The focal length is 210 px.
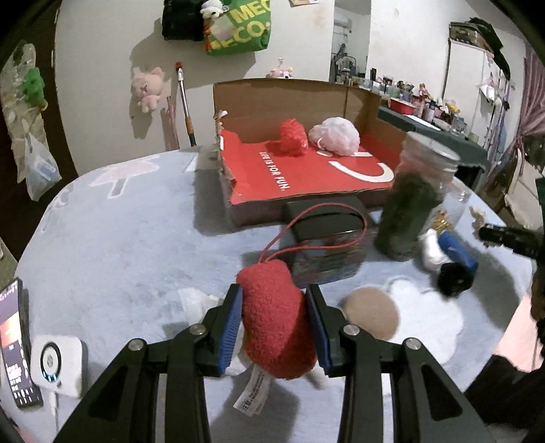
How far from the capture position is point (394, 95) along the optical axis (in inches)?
44.14

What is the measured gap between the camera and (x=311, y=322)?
0.097 metres

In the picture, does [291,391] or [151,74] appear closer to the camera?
[291,391]

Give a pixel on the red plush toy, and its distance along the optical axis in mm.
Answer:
[278, 318], 99 mm

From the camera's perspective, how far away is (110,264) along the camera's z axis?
0.180 m

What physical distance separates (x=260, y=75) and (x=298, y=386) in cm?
134.1

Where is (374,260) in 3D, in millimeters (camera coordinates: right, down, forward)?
(106, 39, 202)

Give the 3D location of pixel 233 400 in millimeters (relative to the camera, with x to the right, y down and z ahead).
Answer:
(-27, 118, 103)

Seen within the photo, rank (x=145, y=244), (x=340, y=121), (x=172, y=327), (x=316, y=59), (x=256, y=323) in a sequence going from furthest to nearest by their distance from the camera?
(x=316, y=59) → (x=340, y=121) → (x=145, y=244) → (x=172, y=327) → (x=256, y=323)

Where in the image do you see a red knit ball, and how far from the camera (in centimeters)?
(292, 136), 34.6 centimeters

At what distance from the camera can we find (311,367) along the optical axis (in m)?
0.091

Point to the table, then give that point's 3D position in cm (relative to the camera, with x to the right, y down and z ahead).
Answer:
[117, 245], at (-18.2, 2.5, 20.0)

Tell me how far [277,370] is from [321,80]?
147.1 cm

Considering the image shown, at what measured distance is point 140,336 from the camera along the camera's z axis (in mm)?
130

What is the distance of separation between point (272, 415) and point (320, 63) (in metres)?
1.509

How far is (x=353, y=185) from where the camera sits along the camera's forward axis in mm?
305

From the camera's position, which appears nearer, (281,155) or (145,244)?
(145,244)

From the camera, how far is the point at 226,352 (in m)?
0.071

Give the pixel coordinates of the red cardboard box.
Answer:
(308,176)

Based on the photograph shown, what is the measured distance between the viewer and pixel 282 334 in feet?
0.311

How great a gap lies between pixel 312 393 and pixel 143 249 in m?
0.209
